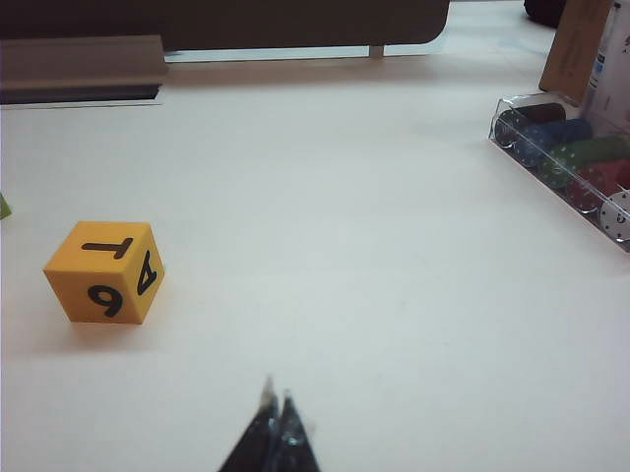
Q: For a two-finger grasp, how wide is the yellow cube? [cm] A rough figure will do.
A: ~8 centimeters
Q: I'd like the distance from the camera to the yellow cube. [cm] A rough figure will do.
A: ~28 centimeters
